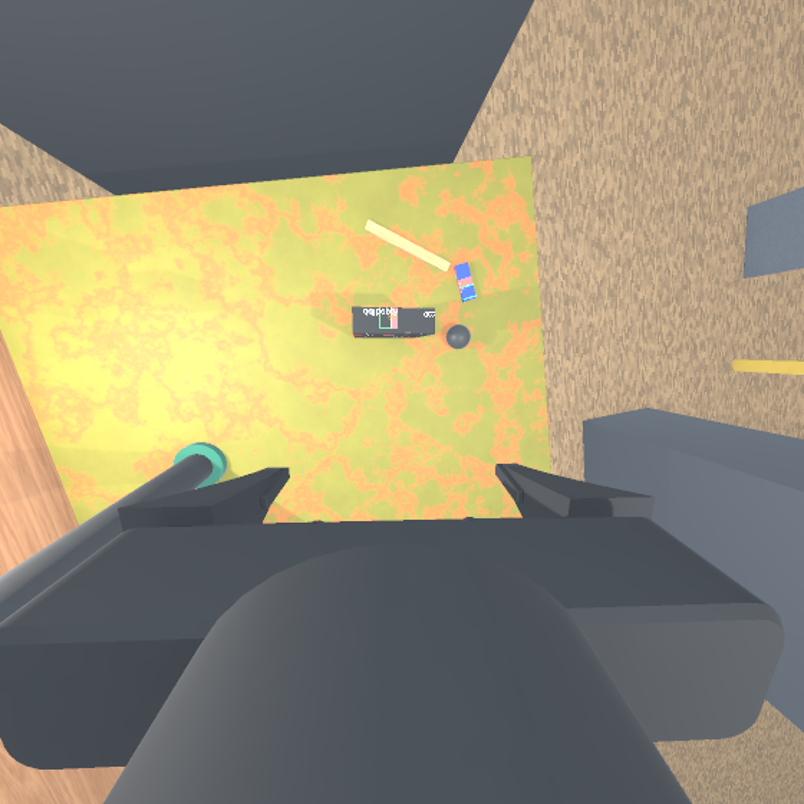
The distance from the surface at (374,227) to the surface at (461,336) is 26.2 cm.
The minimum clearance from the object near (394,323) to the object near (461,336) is 6.4 cm.
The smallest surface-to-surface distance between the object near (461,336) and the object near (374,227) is 10.5 cm.
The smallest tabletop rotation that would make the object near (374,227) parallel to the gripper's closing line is 24 degrees.
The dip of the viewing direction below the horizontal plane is 77 degrees.
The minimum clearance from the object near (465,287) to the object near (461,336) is 4.9 cm.
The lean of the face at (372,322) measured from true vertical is 90 degrees.
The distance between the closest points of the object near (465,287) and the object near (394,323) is 10.9 cm.
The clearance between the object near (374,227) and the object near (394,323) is 11.1 cm.
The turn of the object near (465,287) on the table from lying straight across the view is 72 degrees.
